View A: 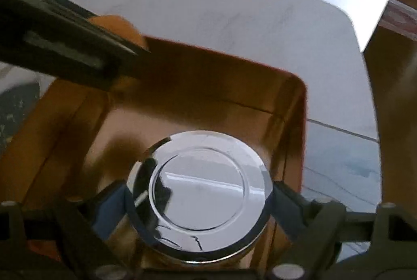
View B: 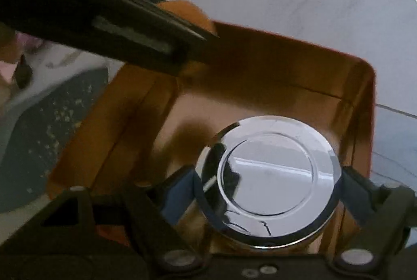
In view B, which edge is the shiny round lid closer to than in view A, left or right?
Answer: Right
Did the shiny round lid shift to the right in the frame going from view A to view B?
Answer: Yes
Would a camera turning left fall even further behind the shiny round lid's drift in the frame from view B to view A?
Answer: No
